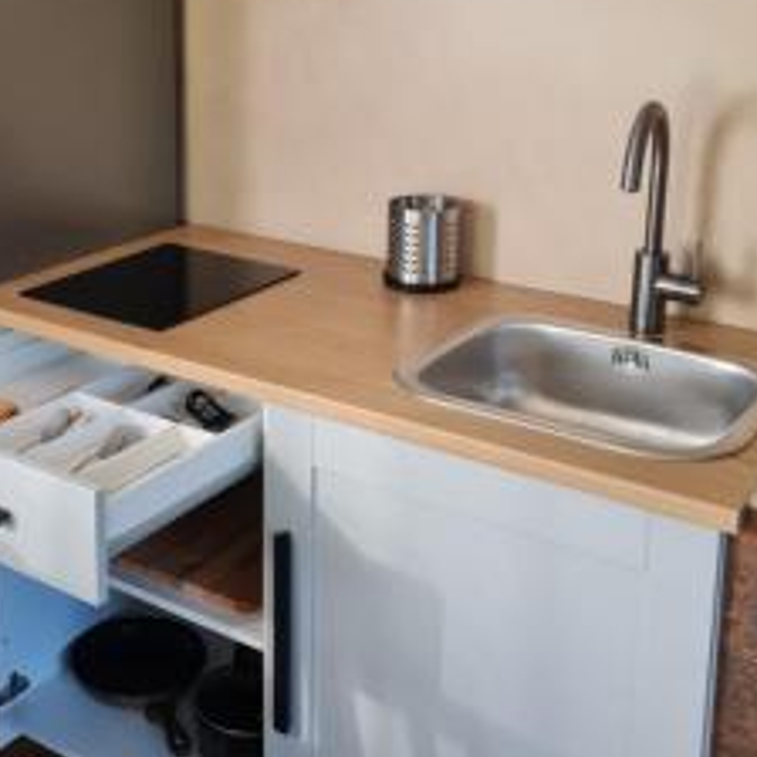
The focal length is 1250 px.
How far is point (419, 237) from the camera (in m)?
1.929
